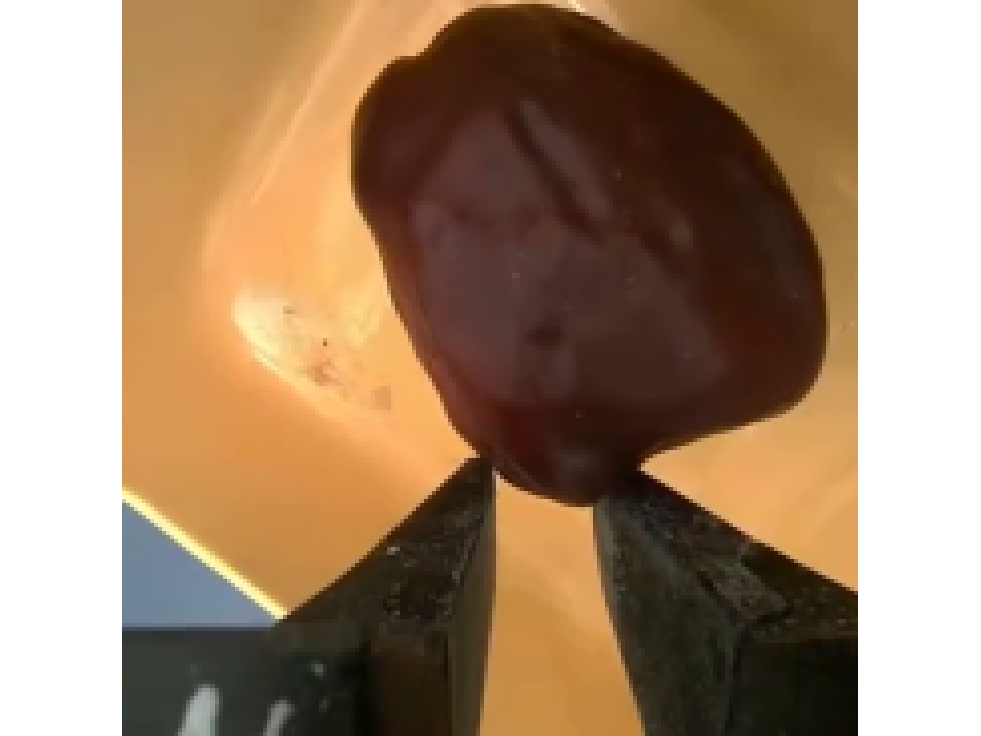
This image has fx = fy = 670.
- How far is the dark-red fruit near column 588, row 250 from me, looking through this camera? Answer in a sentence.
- The distance between the lens and the dark-red fruit near column 588, row 250 is 87 mm.
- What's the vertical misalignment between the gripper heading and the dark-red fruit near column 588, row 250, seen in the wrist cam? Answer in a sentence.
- Measured in the wrist cam image, the dark-red fruit near column 588, row 250's vertical distance from the end effector's aim line is 41 mm up.
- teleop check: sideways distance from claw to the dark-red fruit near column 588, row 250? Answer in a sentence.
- Seen from the wrist camera, the dark-red fruit near column 588, row 250 is offset from the fingertips by 3 mm to the right.
